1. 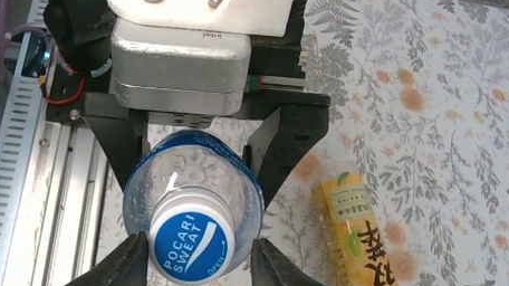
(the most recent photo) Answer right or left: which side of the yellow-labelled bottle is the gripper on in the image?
Left

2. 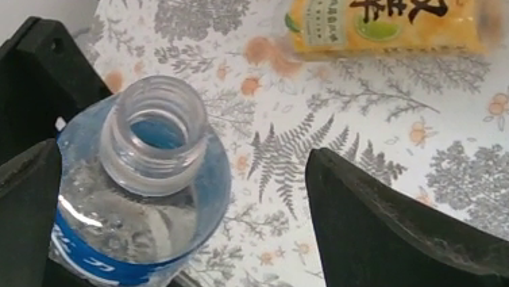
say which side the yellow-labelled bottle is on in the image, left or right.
Right

